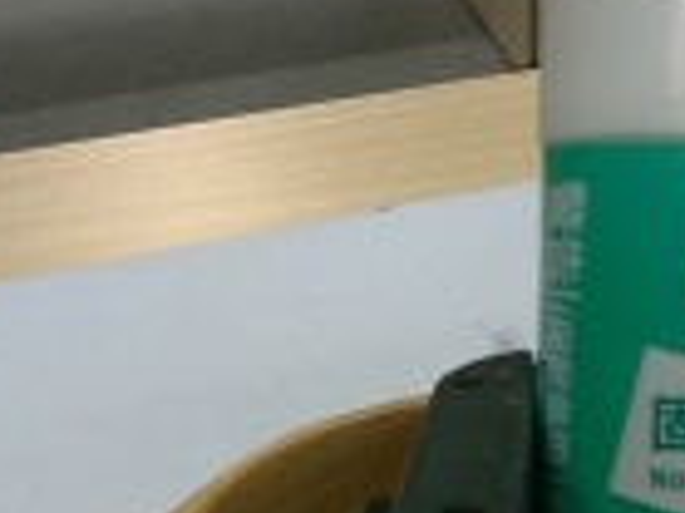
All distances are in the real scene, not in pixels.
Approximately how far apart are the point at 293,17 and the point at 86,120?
42.2 centimetres

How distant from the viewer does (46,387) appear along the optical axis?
0.250 m

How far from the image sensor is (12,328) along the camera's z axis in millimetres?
269

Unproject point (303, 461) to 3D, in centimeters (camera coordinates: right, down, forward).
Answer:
(-0.4, 2.0, 10.6)

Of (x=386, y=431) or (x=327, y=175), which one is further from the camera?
(x=327, y=175)

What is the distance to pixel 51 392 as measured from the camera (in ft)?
0.818

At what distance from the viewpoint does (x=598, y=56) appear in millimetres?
72

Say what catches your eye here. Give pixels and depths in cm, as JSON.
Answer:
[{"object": "glue stick", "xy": [682, 342], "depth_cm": 6.9}]

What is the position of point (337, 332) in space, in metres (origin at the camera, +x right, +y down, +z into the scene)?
(0.000, 0.018, 0.253)

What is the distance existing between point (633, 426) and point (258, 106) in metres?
1.624

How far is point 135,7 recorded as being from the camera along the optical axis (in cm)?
197.9

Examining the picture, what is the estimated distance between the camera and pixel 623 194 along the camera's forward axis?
0.231ft

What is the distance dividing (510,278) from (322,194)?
9.0cm

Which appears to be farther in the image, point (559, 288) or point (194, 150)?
point (194, 150)

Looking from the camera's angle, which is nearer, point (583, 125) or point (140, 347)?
point (583, 125)

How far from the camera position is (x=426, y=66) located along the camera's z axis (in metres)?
1.725

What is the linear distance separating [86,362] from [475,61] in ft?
5.042

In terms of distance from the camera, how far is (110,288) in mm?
277
